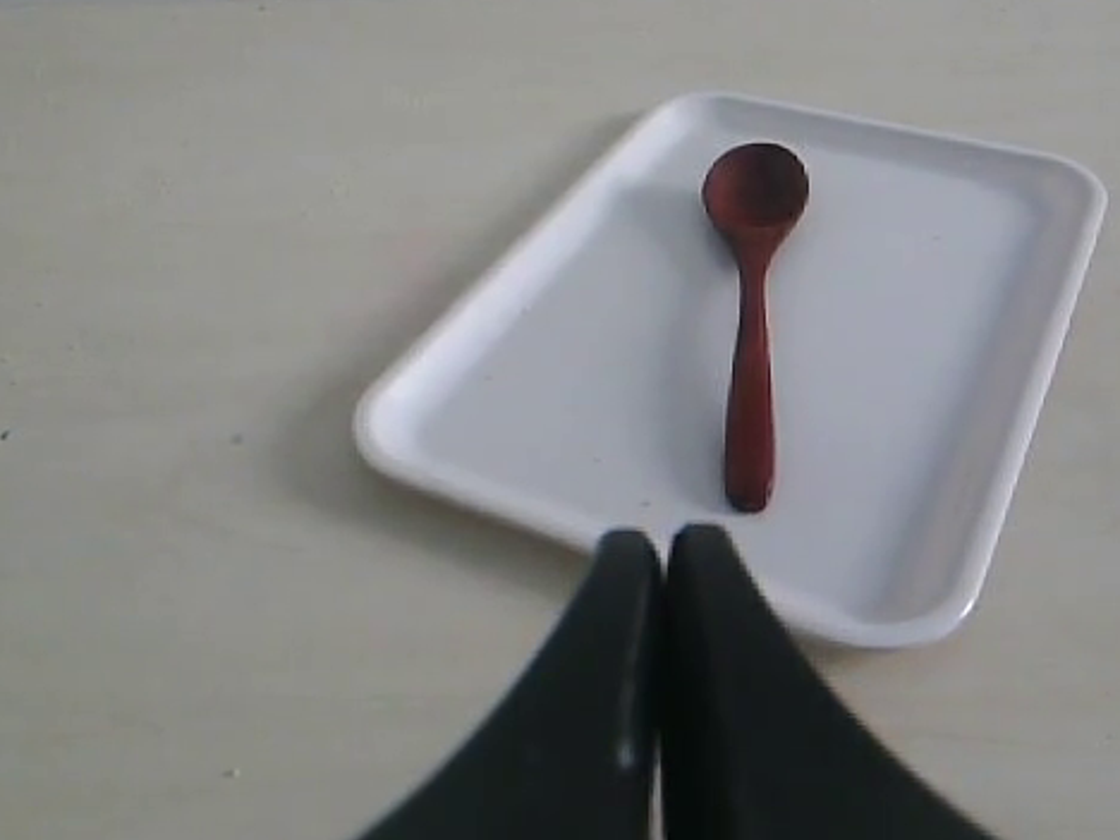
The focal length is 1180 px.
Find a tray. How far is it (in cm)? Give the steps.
Location: (606, 350)
Endpoints: (504, 254), (1035, 429)
Apparent span = sqrt((1035 - 504)**2 + (429 - 254)**2) = 559 px
True span ~ 19.9 cm
Distance = focal length * true span / apparent span = 1180 * 19.9 / 559 = 42.0 cm
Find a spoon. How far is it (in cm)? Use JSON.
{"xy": [747, 324], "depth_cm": 40.8}
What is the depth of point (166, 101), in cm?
56.5
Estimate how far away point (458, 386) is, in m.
0.396
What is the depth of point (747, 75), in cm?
57.5
